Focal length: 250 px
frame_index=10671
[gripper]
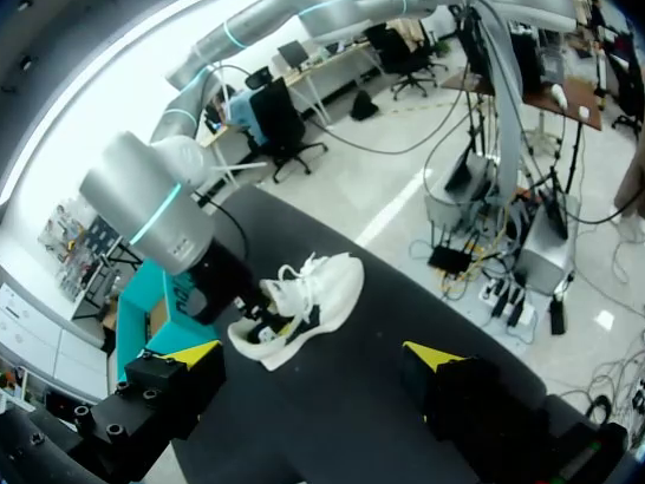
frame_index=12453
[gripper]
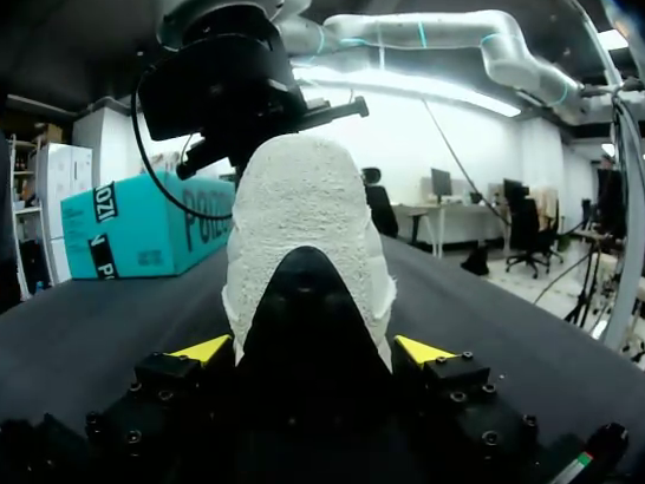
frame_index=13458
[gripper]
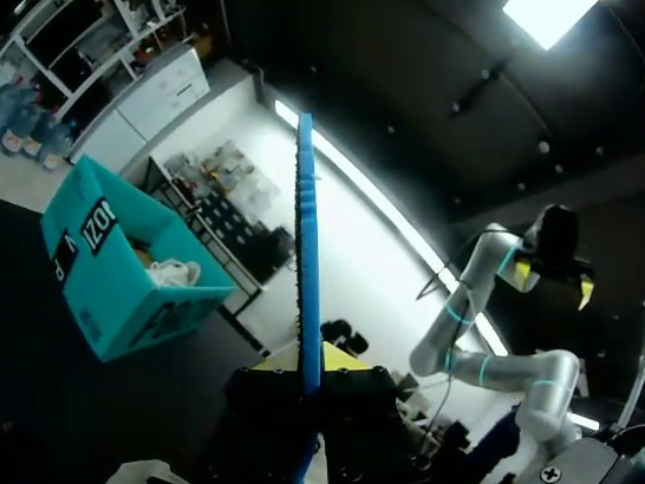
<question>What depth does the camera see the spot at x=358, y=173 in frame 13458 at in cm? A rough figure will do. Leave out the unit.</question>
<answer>298</answer>
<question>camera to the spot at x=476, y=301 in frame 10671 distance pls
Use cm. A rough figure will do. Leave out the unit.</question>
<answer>91</answer>
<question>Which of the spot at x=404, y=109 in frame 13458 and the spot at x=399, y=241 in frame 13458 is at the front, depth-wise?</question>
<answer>spot at x=404, y=109 in frame 13458</answer>
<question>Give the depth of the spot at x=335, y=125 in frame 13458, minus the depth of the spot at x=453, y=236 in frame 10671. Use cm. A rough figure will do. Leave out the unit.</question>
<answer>213</answer>
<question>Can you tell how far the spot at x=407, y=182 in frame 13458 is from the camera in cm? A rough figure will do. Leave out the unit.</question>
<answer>322</answer>
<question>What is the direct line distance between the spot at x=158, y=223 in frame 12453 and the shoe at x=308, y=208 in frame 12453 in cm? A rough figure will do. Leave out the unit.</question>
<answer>31</answer>
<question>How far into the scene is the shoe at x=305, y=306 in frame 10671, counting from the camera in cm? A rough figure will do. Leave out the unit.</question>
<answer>42</answer>
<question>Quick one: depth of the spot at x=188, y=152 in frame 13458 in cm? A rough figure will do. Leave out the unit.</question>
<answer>316</answer>
